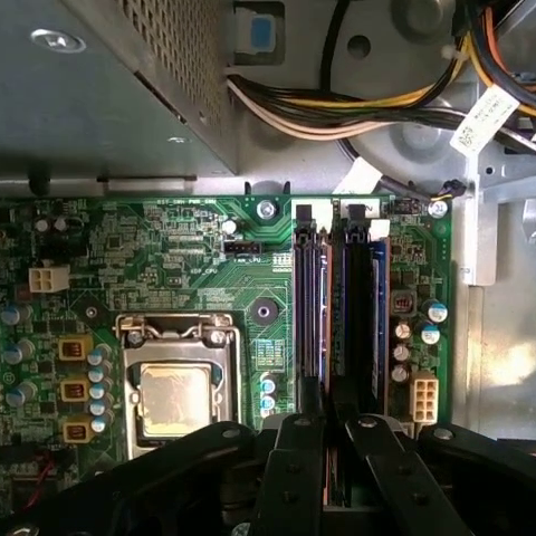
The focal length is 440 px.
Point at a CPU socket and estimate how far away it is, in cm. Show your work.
Position in the image: (181, 357)
Edges: (124, 386), (240, 376)
Span in the image = √((240 - 124)² + (386 - 376)²) = 116 px
Actual span ≈ 5.0 cm
Distance from the camera = focal length × actual span / span in the image = 440 × 5.0 / 116 = 19.0 cm
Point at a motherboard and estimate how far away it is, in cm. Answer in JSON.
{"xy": [106, 326], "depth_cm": 19.1}
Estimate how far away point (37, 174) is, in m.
0.185
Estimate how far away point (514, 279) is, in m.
0.206
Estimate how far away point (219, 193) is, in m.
0.193
